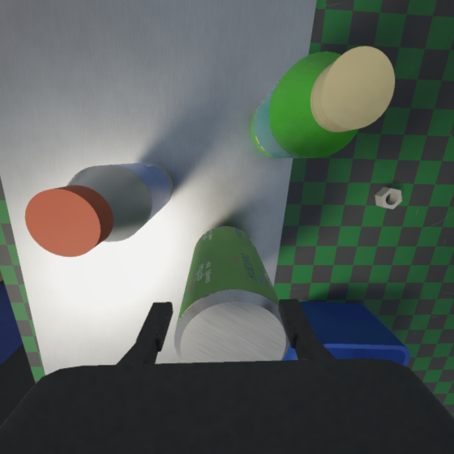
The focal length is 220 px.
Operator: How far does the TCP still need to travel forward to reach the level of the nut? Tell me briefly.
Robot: I'd say 12.6 cm.
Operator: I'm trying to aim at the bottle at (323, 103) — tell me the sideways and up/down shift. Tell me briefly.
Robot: Move 4.1 cm to the right and 9.4 cm up to align with the bottle at (323, 103).
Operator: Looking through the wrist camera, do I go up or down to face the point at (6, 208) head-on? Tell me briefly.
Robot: Up from the camera's view.
